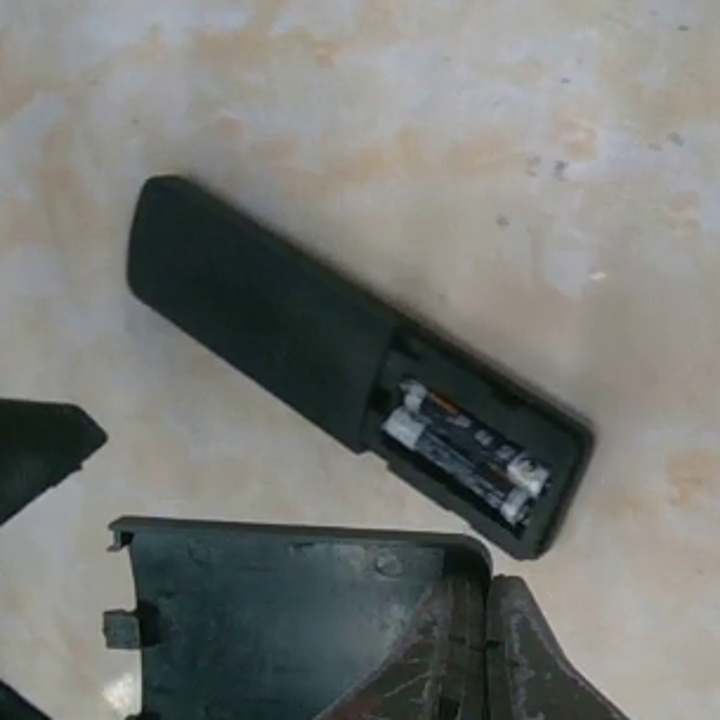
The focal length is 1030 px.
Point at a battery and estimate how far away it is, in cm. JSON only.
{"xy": [506, 499], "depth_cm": 24.3}
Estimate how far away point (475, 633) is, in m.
0.118
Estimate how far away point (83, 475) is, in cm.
35.6
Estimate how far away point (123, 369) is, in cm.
32.9
